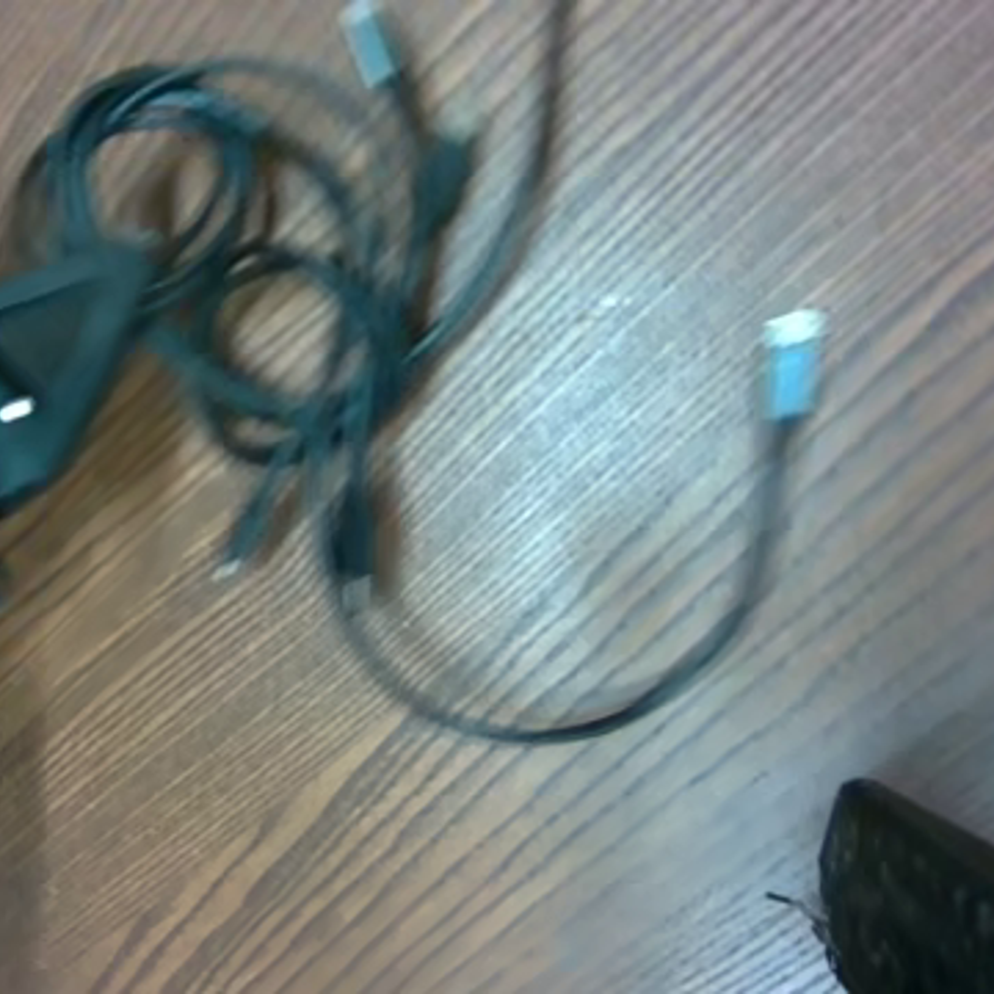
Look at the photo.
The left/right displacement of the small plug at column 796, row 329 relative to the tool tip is 11.9 centimeters right.
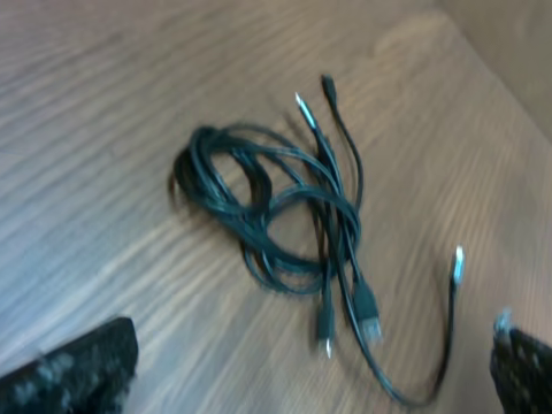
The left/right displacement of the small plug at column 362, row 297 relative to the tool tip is 3.2 centimeters right.
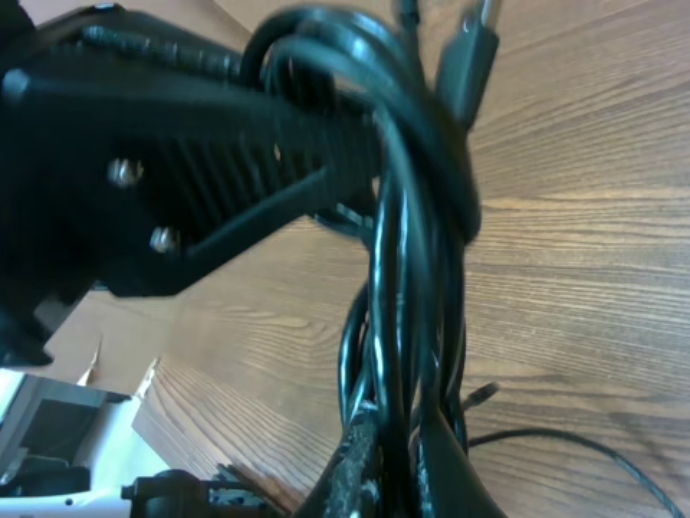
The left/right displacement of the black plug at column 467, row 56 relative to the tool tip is 1.1 centimeters right.
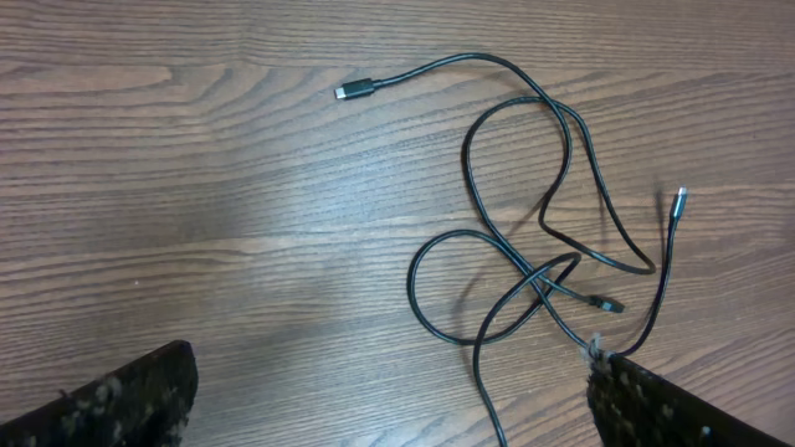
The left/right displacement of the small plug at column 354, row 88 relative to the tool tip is 3.4 centimeters left.
